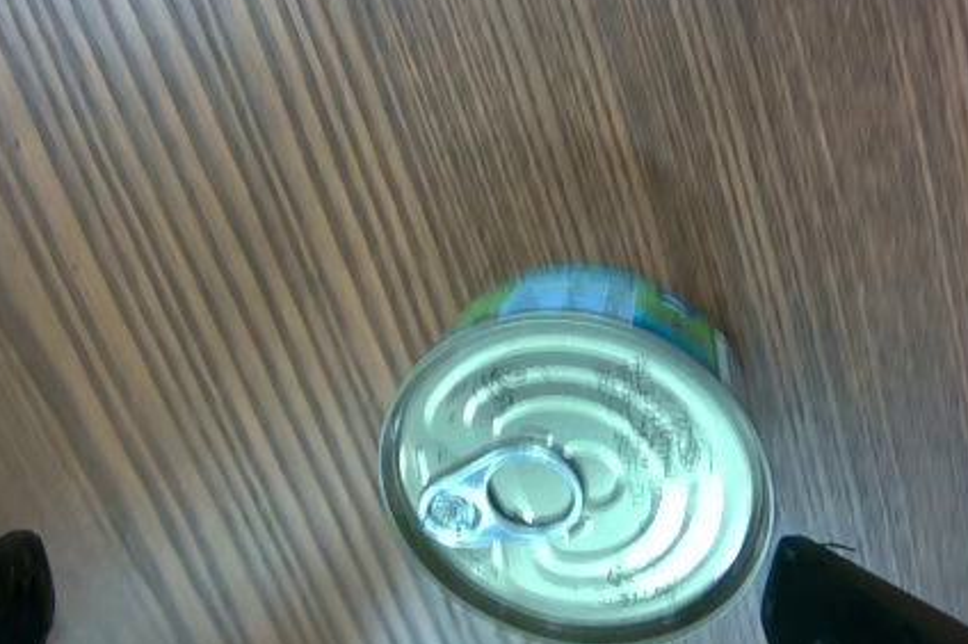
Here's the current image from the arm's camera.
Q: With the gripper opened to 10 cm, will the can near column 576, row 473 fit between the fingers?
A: Yep
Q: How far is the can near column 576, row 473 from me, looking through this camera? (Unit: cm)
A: 13.8
